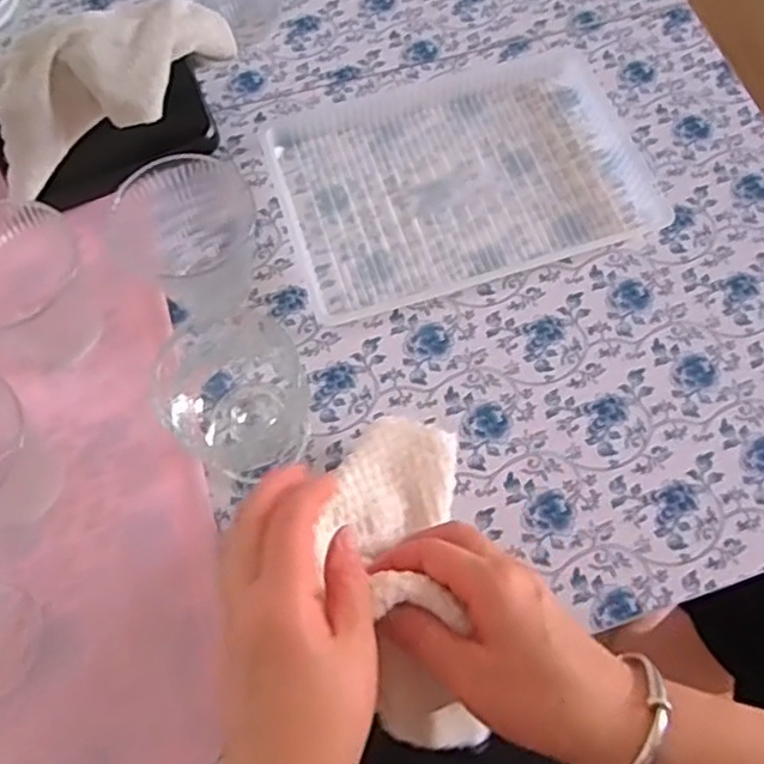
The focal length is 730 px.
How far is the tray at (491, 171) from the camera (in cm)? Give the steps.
Opposite edges: (287, 231), (623, 127)
True size ≈ 24.1 cm
Size in pixels = √((623 − 287)² + (231 − 127)²) = 352 px
Distance from the camera = focal length × true size ÷ size in pixels = 730 × 24.1 ÷ 352 = 50.0 cm
